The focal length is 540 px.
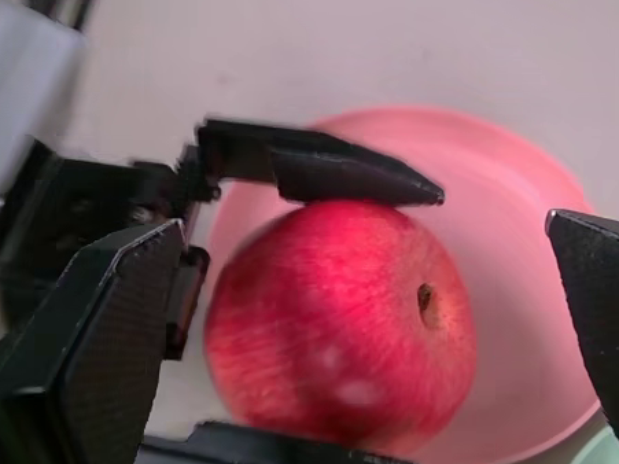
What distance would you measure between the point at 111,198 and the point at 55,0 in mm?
45

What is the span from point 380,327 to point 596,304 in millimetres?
54

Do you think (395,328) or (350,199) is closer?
(395,328)

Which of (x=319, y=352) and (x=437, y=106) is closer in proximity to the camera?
(x=319, y=352)

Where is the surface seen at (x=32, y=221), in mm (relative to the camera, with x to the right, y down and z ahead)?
(-59, -2, 114)

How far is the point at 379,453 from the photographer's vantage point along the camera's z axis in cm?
13.6

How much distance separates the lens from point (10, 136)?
84 mm

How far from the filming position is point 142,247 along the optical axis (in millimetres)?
83

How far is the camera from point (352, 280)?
13.5 cm

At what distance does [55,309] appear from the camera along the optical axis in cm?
6.8

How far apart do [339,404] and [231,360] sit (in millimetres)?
29

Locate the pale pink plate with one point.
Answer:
(526,269)

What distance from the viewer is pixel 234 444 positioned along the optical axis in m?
0.12

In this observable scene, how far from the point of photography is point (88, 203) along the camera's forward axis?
0.406ft

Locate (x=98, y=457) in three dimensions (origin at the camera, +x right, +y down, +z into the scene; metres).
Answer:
(-0.026, 0.028, 0.068)

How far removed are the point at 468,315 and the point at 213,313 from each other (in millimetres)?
72

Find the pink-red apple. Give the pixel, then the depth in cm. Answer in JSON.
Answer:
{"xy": [341, 324], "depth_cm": 13.0}

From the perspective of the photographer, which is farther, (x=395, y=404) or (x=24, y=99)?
(x=395, y=404)

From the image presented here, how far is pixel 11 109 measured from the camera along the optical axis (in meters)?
0.09
